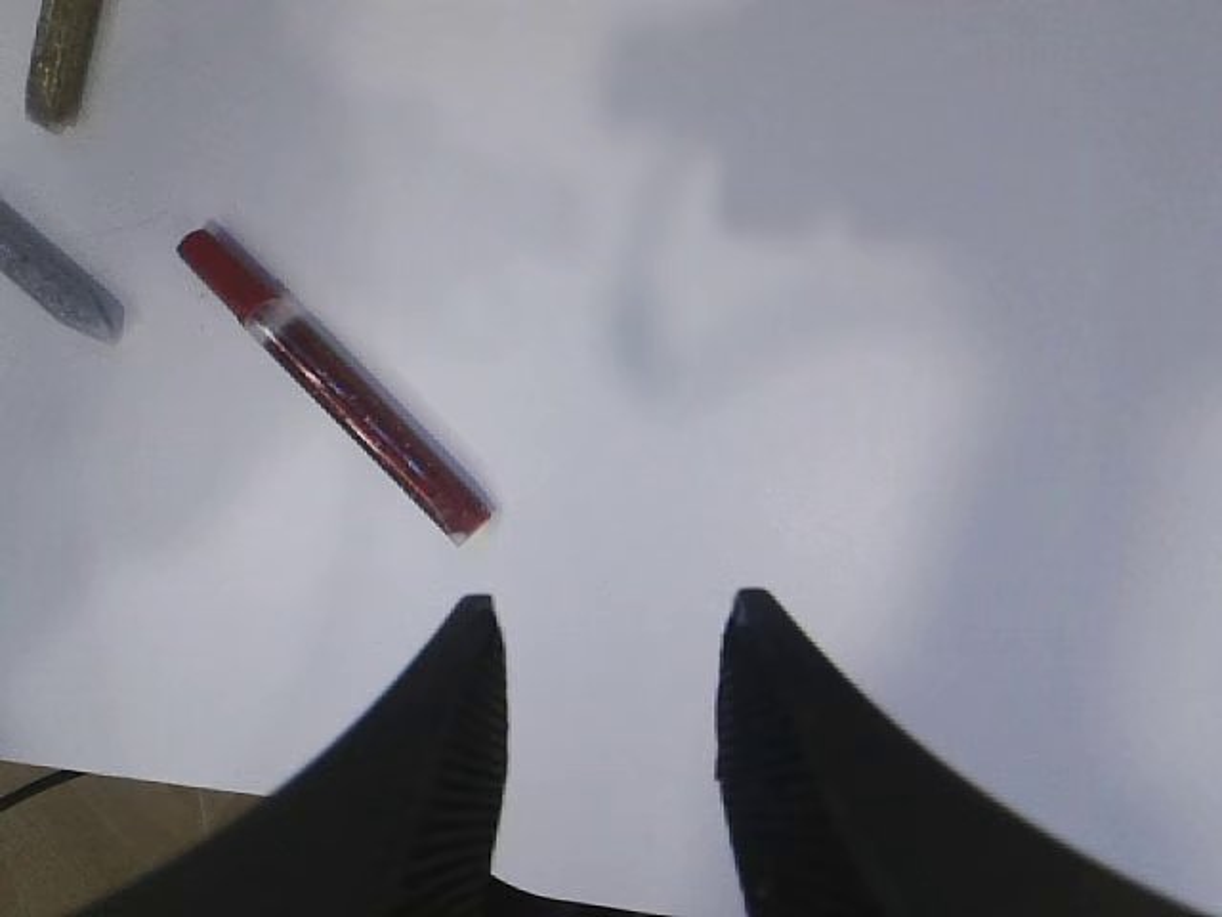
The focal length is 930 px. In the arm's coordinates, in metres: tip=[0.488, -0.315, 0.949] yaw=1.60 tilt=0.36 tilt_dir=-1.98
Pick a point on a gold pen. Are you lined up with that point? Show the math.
Gold pen: at (63, 60)
Spot straight below the gripper: (771, 370)
Error right in the picture ≈ -0.229 m
Error up in the picture ≈ 0.086 m
Picture right, in the arm's axes = (cos(yaw), sin(yaw)) = (cos(1.60), sin(1.60)) = (-0.029, 1.000)
Picture up, in the arm's axes = (-sin(yaw), cos(yaw)) = (-1.000, -0.029)
Move = error right × picture right + error up × picture up = -0.229 × (-0.029, 1.000) + 0.086 × (-1.000, -0.029) = (-0.079, -0.231) m
Goal = tip + move = (0.488, -0.315) + (-0.079, -0.231) = (0.409, -0.546) m
Length of the move = √((-0.079)² + (-0.231)²) = 0.244 m
Lined up (within 0.02 m)? 0.244 ≥ 0.02, so no
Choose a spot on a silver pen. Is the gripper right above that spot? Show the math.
Silver pen: at (60, 277)
Spot straight below the gripper: (771, 370)
Error right in the picture ≈ -0.243 m
Error up in the picture ≈ 0.016 m
Picture right, in the arm's axes = (cos(yaw), sin(yaw)) = (cos(1.60), sin(1.60)) = (-0.029, 1.000)
Picture up, in the arm's axes = (-sin(yaw), cos(yaw)) = (-1.000, -0.029)
Move = error right × picture right + error up × picture up = -0.243 × (-0.029, 1.000) + 0.016 × (-1.000, -0.029) = (-0.009, -0.243) m
Goal = tip + move = (0.488, -0.315) + (-0.009, -0.243) = (0.479, -0.558) m
Length of the move = √((-0.009)² + (-0.243)²) = 0.243 m
Lined up (within 0.02 m)? 0.243 ≥ 0.02, so no
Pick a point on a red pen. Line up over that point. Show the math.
Red pen: at (335, 381)
Spot straight below the gripper: (771, 370)
Error right in the picture ≈ -0.134 m
Error up in the picture ≈ -0.011 m
Picture right, in the arm's axes = (cos(yaw), sin(yaw)) = (cos(1.60), sin(1.60)) = (-0.029, 1.000)
Picture up, in the arm's axes = (-sin(yaw), cos(yaw)) = (-1.000, -0.029)
Move = error right × picture right + error up × picture up = -0.134 × (-0.029, 1.000) + (-0.011) × (-1.000, -0.029) = (0.015, -0.134) m
Goal = tip + move = (0.488, -0.315) + (0.015, -0.134) = (0.503, -0.449) m
Length of the move = √(0.015² + (-0.134)²) = 0.135 m
Lined up before moving (within 0.02 m)? 0.135 ≥ 0.02, so no
